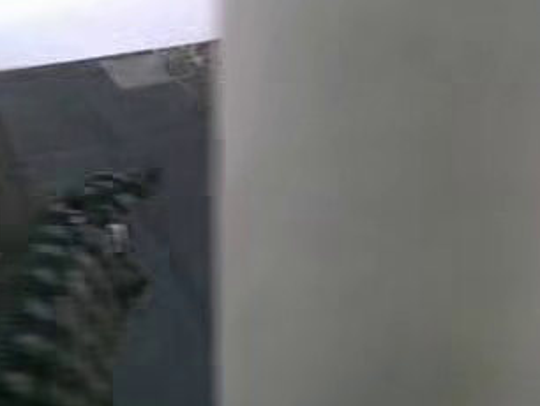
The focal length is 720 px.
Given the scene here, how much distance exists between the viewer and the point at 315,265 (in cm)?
6.1

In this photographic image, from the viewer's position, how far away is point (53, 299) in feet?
0.226

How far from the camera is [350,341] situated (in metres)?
0.061

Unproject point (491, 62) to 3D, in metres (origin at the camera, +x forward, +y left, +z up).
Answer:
(0.056, -0.017, 0.011)

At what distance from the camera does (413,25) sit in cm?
5.5

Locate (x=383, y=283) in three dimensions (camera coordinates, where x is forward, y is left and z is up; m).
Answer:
(0.060, -0.009, -0.007)

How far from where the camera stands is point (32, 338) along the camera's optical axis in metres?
0.066

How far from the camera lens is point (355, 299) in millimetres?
60

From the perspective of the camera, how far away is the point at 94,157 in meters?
0.467

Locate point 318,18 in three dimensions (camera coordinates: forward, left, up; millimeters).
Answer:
(56, -4, 15)

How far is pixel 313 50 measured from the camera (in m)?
0.057

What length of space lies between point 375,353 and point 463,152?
18mm

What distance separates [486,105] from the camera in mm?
57
